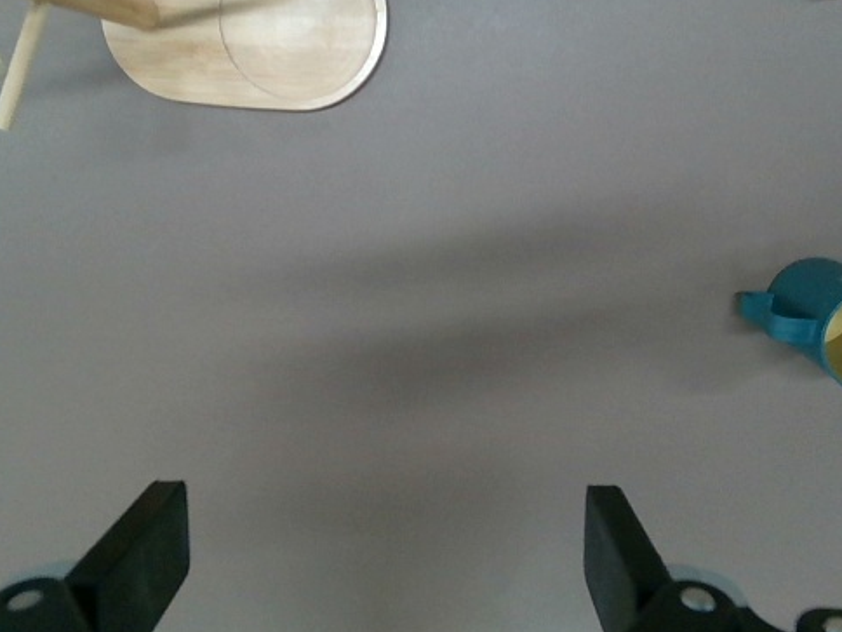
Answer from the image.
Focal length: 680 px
The lateral offset of the handle located at (757,305) from the gripper fingertips is 25.9 cm to the right.
The fingertips would draw level with the handle located at (757,305) after a forward move of 34.8 cm.
